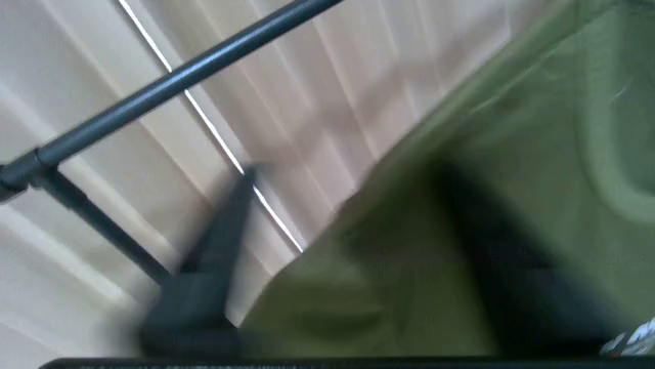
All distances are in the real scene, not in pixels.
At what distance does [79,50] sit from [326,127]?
0.406 meters

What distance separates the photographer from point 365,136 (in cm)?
66.2

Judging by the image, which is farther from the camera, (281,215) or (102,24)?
(281,215)

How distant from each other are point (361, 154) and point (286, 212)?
0.679 ft

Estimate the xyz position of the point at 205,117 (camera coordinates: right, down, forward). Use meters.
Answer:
(-0.209, -0.116, 0.575)

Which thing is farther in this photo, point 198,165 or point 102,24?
point 198,165

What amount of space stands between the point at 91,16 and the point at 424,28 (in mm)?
520

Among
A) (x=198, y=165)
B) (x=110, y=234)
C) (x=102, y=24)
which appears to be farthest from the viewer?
(x=198, y=165)

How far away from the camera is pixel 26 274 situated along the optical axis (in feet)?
2.124

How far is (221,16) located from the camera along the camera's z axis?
1.658 feet

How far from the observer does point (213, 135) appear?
1.953ft

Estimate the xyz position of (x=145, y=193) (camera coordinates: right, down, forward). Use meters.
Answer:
(-0.340, 0.017, 0.623)

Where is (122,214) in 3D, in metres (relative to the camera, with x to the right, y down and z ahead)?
(-0.390, 0.059, 0.631)

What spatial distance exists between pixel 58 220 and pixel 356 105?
1.946ft

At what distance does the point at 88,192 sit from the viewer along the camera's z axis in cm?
59.1

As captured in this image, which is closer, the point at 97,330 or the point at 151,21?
the point at 151,21

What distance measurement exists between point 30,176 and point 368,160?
1.760 ft

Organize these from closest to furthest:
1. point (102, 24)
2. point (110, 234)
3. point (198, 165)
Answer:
point (110, 234), point (102, 24), point (198, 165)

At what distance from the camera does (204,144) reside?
0.599 metres

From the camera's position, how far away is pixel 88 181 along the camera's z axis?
22.89 inches

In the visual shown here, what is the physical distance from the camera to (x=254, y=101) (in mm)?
581

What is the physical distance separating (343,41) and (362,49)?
39 mm

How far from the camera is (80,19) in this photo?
460 millimetres
